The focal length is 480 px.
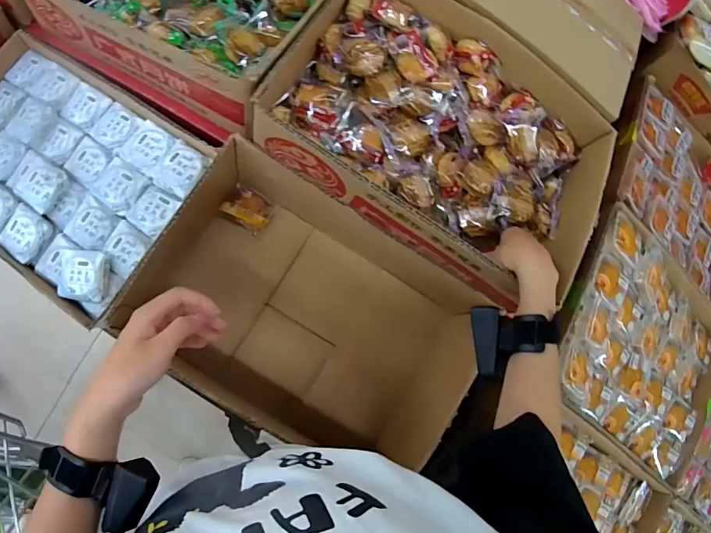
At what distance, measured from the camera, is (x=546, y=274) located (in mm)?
445

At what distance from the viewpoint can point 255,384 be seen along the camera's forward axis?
617 millimetres

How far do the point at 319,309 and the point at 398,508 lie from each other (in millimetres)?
429

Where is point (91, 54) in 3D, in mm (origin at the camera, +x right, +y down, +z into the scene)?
(-345, -299, 540)

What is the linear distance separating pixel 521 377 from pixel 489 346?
0.051 m

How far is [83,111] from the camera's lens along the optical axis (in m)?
0.564

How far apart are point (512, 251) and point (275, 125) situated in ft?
0.892

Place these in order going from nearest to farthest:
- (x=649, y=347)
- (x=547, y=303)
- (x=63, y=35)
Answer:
(x=547, y=303), (x=63, y=35), (x=649, y=347)

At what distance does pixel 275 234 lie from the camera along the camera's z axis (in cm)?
66.8

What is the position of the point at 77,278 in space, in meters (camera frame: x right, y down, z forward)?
(-0.331, 0.014, 0.509)

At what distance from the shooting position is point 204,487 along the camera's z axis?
337 mm

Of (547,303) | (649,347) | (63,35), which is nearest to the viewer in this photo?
(547,303)

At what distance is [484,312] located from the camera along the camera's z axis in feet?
1.548

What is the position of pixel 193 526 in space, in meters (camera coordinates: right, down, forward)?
(-0.094, 0.164, 0.257)

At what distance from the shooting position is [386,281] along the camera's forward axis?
2.281 ft

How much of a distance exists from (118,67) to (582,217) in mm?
632

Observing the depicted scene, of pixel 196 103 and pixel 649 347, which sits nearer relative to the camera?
pixel 196 103

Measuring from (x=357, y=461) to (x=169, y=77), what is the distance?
0.468 meters

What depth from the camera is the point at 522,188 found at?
60.8 cm

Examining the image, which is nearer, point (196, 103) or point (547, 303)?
point (547, 303)

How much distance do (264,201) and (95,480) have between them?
445 mm

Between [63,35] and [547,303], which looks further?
[63,35]

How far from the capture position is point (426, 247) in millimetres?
541
